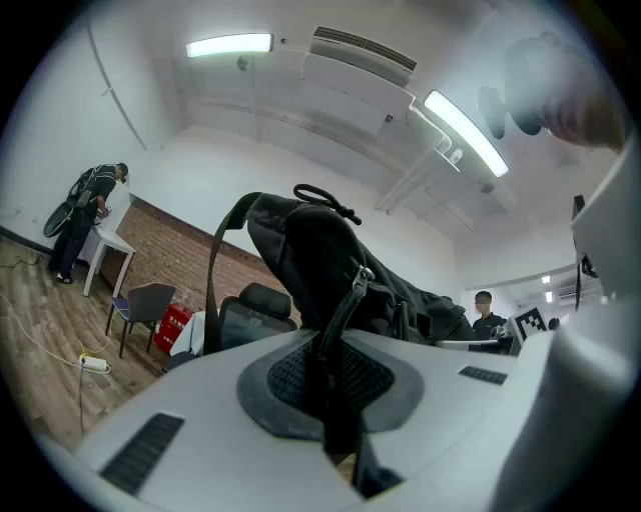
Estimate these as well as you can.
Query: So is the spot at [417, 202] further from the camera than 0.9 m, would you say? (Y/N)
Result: Y.
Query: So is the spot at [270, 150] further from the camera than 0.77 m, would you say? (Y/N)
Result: Y.
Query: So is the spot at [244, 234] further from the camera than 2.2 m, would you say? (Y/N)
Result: N.
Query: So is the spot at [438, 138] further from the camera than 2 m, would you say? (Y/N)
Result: N.
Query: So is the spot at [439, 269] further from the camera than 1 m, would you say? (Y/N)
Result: Y.
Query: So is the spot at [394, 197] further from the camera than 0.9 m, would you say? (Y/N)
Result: Y.
